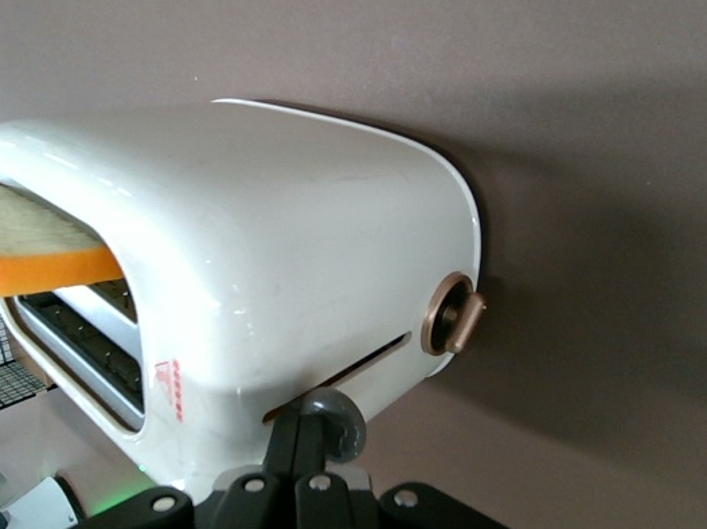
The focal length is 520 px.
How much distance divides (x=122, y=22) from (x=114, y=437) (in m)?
0.356

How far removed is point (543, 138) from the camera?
23.4 cm

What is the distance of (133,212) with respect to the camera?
0.165 metres

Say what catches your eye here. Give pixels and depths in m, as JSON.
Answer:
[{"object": "bronze dial", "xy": [453, 316], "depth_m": 0.238}, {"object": "round grey toaster button", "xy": [340, 419], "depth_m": 0.164}]

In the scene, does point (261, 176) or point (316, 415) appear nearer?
point (316, 415)

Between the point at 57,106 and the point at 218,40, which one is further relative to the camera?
the point at 57,106

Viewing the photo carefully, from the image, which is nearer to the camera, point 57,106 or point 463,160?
point 463,160

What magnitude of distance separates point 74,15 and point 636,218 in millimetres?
506

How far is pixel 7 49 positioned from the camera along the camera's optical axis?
589 mm

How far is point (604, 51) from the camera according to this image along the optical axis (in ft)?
0.690

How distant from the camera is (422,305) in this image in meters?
0.222

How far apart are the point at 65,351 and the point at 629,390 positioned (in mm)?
266

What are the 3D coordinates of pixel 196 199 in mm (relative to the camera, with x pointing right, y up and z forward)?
(-51, 21, 167)

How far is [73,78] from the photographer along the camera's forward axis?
0.503m

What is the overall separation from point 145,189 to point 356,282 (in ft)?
0.258

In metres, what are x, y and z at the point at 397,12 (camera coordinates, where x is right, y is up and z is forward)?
(0.022, 0.130, 0.264)

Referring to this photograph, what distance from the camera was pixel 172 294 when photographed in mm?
157

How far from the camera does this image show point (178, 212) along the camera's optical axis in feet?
0.529
